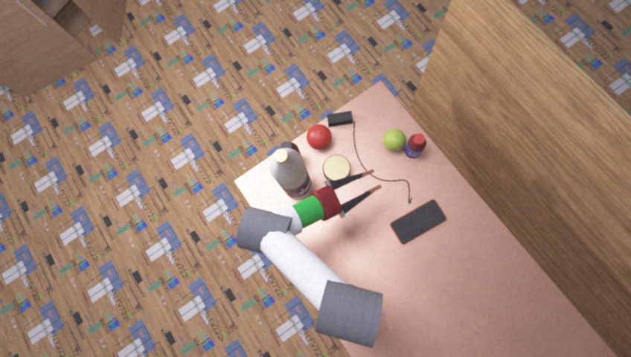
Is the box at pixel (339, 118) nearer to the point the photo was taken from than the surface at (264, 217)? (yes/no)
no

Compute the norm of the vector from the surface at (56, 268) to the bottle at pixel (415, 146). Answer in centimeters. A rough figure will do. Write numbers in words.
one hundred seventy-nine centimetres

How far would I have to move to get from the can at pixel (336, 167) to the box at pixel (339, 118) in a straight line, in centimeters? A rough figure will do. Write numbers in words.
sixteen centimetres

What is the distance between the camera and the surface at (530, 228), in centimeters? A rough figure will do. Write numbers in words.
one hundred forty-seven centimetres

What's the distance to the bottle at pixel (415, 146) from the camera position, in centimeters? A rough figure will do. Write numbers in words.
one hundred five centimetres

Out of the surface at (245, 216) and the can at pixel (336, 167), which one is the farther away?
the can at pixel (336, 167)

